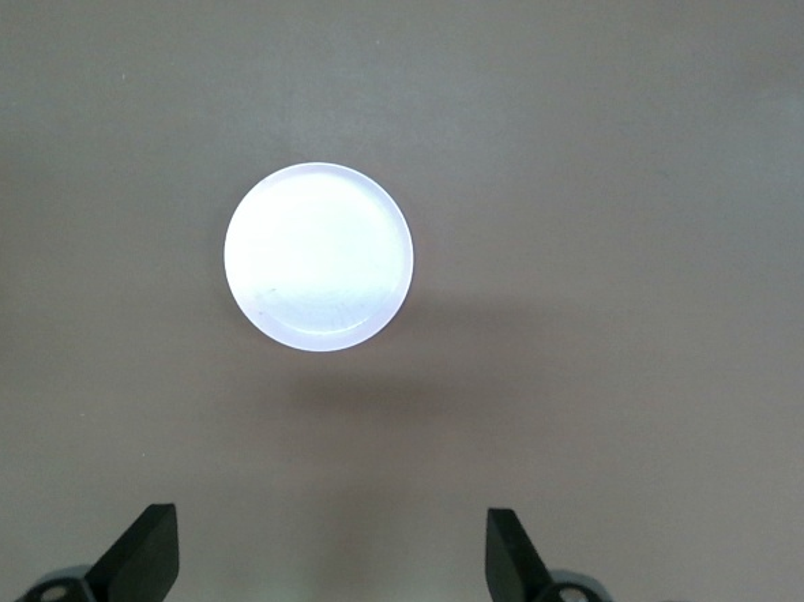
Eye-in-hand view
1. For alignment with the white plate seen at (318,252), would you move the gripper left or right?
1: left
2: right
1
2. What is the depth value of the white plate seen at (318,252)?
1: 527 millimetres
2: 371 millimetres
1
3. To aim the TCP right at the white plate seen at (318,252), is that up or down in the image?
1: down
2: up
2
